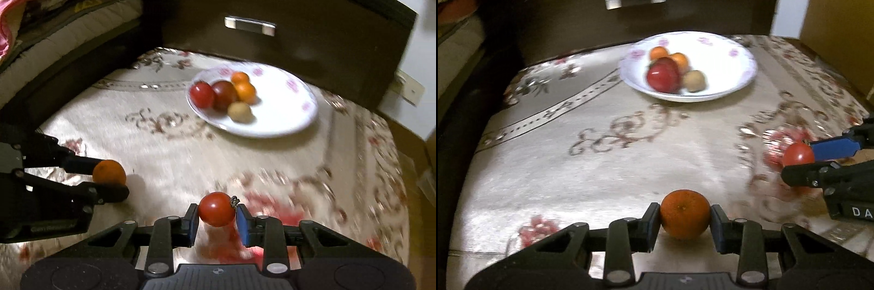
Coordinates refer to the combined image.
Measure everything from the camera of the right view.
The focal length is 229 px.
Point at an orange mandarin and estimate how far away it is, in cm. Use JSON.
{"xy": [684, 213], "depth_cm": 13.2}
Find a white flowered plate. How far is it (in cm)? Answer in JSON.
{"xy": [722, 66], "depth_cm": 30.6}
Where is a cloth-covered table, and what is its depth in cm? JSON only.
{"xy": [621, 157], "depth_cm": 21.6}
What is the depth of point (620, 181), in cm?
20.0
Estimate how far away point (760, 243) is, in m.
0.08
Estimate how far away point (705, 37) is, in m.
0.33
